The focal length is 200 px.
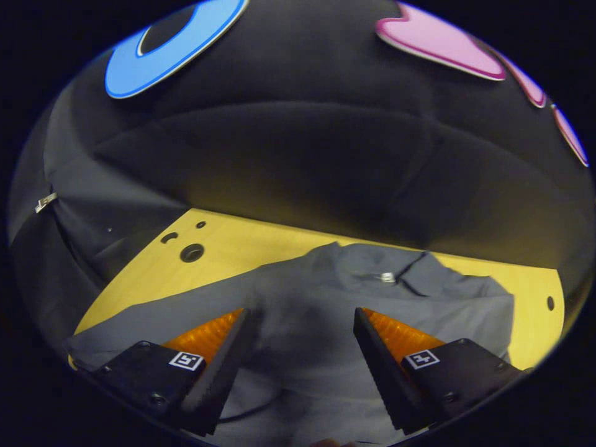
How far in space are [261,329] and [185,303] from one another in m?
0.13

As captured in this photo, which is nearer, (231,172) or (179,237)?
(231,172)

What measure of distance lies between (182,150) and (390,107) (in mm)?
290

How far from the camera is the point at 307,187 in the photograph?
0.26 metres

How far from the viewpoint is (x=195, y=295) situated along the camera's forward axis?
0.848ft

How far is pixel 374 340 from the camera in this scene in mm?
89

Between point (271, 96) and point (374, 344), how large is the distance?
0.23 metres

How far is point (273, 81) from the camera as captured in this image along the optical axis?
5.37 inches

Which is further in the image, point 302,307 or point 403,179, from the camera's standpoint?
point 302,307

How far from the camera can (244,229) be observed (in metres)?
0.40

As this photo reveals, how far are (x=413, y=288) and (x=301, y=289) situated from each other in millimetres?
165

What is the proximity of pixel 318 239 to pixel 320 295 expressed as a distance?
0.13 metres

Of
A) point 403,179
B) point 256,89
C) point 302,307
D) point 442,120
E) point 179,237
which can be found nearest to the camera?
point 442,120

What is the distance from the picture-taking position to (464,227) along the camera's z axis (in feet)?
0.71

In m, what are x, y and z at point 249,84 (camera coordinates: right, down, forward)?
(-0.047, -0.152, 0.143)

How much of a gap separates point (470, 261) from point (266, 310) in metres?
0.39

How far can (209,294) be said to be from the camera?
0.26m

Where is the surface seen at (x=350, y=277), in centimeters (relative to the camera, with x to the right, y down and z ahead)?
(7.6, 8.8, 27.2)

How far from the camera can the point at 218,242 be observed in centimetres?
37.4

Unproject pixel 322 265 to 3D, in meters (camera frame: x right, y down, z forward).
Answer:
(0.037, 0.071, 0.290)

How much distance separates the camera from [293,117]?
169mm

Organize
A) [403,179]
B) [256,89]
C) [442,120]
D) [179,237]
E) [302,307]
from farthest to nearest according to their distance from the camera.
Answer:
[179,237], [302,307], [403,179], [256,89], [442,120]

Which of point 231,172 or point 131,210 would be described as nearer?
point 231,172
